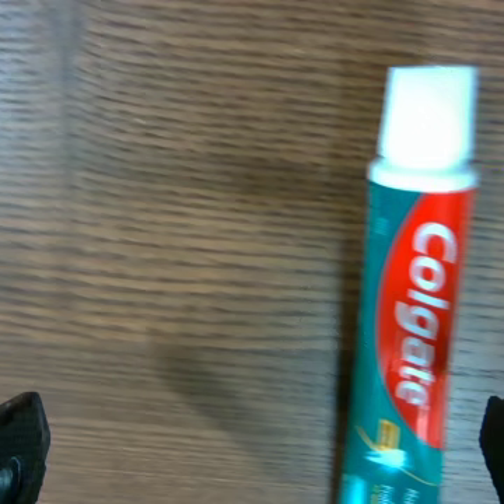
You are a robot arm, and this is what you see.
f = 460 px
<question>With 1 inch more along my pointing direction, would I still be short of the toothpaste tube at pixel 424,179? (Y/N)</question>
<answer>N</answer>
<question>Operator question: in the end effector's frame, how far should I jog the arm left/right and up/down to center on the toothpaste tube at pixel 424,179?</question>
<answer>right by 1.2 inches, up by 1.8 inches</answer>
